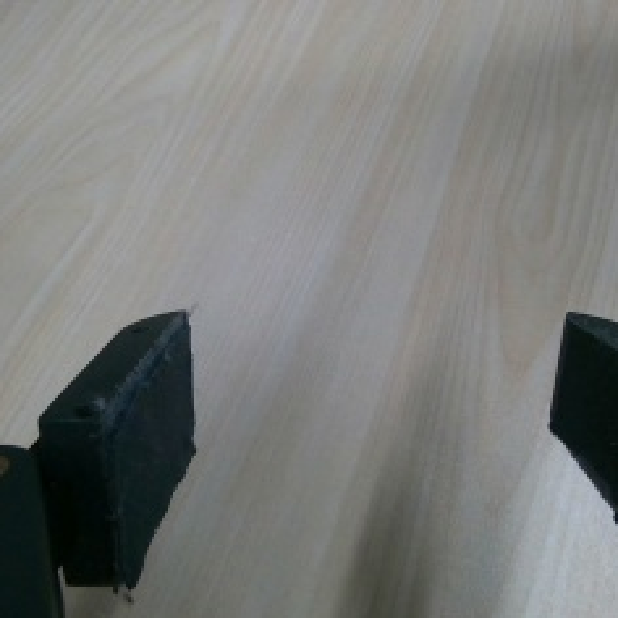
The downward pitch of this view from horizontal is 58°.
